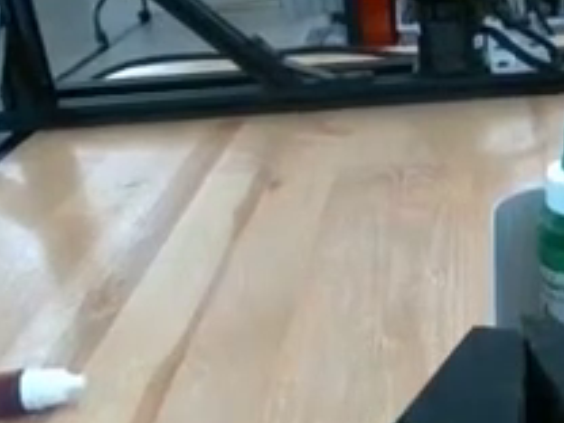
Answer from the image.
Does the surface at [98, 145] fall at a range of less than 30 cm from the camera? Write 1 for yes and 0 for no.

0

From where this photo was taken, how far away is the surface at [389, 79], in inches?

Estimated at 28.1 in.

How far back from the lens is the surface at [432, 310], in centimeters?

Depth: 43.0 cm.

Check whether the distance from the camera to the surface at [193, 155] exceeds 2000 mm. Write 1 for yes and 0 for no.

0

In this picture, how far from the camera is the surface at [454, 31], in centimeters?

I'd estimate 68.8 cm.

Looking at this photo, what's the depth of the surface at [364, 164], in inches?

Depth: 24.0 in.

